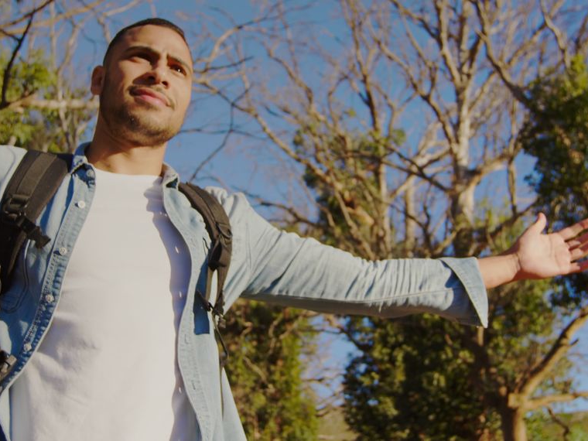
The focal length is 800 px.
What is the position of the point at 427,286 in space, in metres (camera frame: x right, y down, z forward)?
(0.38, 0.19, 2.28)

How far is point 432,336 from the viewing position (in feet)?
46.4

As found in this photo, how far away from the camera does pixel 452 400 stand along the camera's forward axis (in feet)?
48.7

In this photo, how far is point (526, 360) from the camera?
1386cm

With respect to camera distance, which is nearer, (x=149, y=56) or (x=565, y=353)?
(x=149, y=56)

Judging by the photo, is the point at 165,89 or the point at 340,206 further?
the point at 340,206

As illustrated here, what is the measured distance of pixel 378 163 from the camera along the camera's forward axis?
53.6ft

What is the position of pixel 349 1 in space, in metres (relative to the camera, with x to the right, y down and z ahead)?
(1.09, -4.28, 15.60)

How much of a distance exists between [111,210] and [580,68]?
9867mm

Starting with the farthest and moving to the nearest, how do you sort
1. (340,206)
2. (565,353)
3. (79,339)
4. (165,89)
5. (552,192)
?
(340,206)
(565,353)
(552,192)
(165,89)
(79,339)

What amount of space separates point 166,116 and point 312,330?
13.4 metres

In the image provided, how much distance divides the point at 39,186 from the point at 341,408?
16296 millimetres

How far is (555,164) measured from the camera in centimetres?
1065

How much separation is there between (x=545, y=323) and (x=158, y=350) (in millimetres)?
13371

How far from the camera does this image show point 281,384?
18.3 m

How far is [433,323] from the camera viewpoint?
13.6 meters

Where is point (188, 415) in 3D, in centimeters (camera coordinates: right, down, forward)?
(-26, 47, 193)

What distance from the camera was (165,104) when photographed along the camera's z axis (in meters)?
2.24

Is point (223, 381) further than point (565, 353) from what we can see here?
No

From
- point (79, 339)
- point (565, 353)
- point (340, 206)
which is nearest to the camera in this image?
point (79, 339)

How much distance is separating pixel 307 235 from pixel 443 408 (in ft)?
14.2

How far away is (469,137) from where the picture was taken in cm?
1595

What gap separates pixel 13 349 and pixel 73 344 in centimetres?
14
